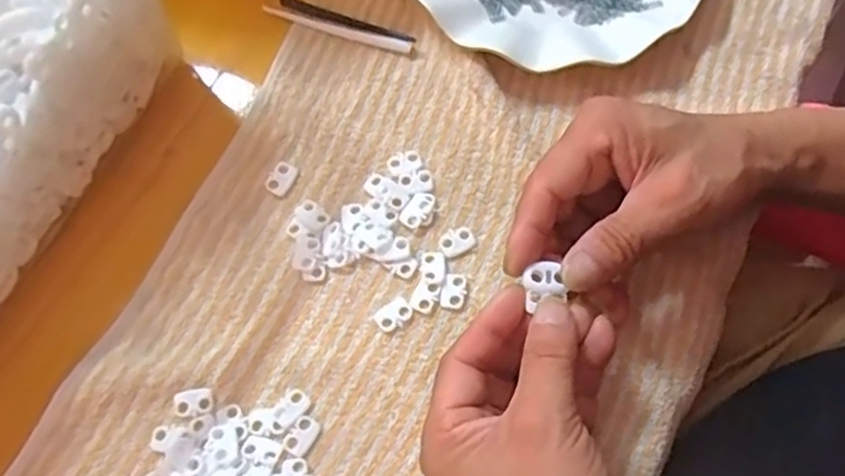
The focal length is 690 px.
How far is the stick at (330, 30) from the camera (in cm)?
41.1
